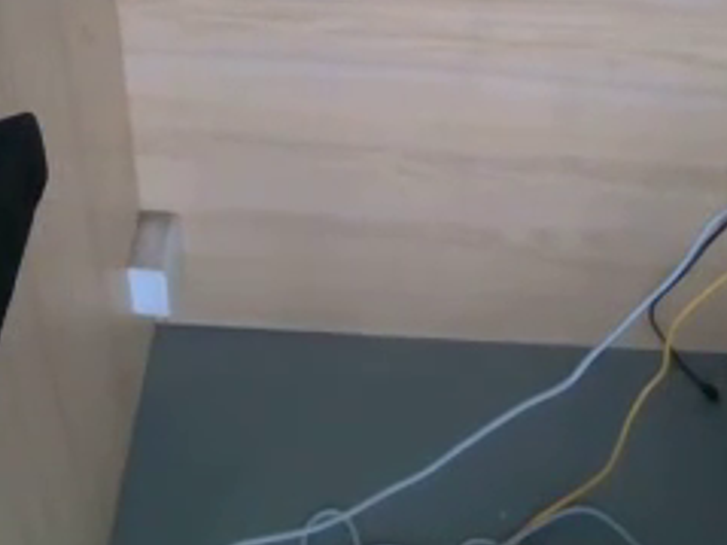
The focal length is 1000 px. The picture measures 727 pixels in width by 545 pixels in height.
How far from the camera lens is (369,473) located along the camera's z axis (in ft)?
4.027

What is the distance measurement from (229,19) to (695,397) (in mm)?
764

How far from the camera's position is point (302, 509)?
3.930 ft

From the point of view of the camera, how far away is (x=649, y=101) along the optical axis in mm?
1021

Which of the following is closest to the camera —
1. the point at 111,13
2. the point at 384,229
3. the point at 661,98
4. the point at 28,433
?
the point at 28,433

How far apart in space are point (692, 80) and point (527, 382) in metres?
0.465

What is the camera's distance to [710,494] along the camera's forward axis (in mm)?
1240

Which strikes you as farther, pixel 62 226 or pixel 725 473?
pixel 725 473

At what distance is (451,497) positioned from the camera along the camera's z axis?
4.000 feet

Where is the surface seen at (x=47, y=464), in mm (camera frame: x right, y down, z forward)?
(-259, 157, 858)

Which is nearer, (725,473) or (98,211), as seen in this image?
(98,211)

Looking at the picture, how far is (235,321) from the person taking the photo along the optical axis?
130.9cm

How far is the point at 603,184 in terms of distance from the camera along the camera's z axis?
3.655ft

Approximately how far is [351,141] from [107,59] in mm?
275

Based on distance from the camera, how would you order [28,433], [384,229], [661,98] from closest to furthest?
[28,433]
[661,98]
[384,229]

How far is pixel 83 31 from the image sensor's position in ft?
2.676

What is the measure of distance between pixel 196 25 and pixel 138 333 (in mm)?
410

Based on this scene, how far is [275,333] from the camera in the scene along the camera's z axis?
131.7cm

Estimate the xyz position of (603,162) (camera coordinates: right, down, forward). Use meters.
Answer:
(0.260, -0.117, 1.088)

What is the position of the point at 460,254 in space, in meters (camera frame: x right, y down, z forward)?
(0.117, -0.022, 1.204)

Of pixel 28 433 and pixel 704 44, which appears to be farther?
pixel 704 44

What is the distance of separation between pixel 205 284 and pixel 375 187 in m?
0.267

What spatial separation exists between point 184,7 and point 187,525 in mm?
585
